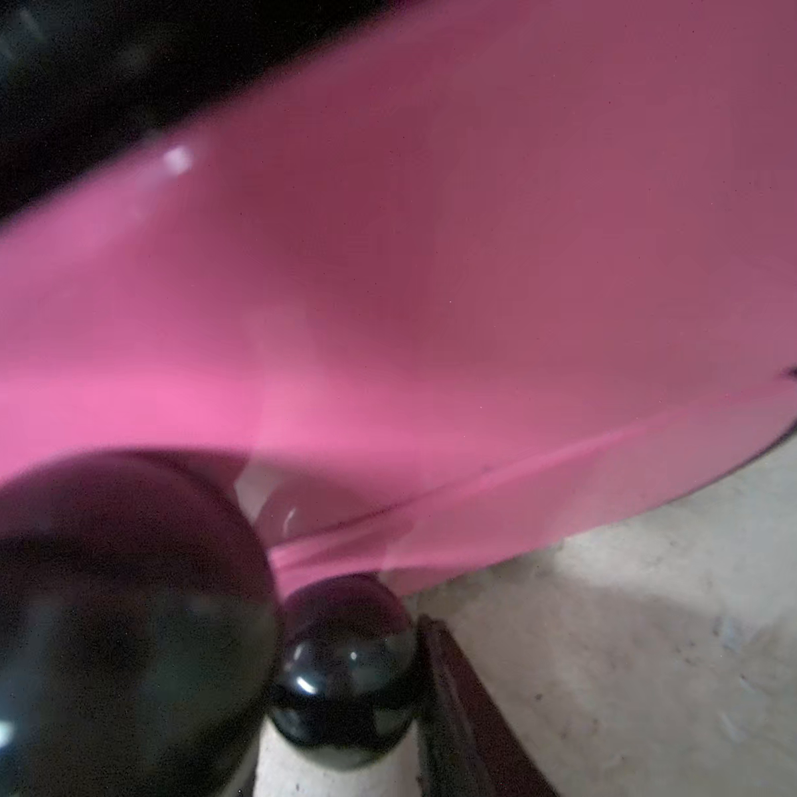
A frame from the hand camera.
lens-to-smaller knob near [344, 683] distance (cm): 8
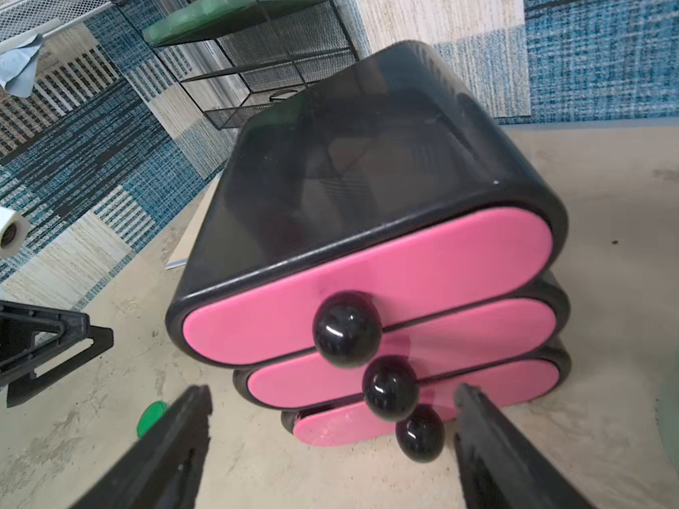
lens-to-knobs distance (cm): 19
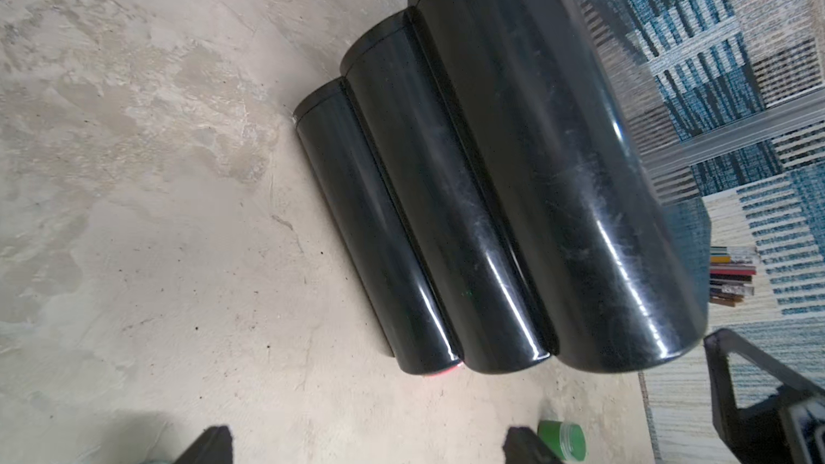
lens-to-drawer near [487, 192] distance (cm): 19
